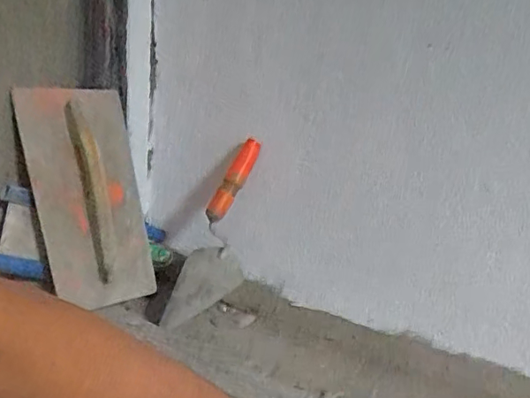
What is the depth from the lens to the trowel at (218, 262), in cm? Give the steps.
Edge pixels: (252, 138), (175, 327)
Actual size across the view ≈ 32.4 cm
Size in pixels = sqrt((252 - 175)^2 + (327 - 138)^2) = 204 px
Focal length ≈ 510 px
Distance from the camera = focal length * actual size / size in pixels = 510 * 32.4 / 204 = 81.0 cm
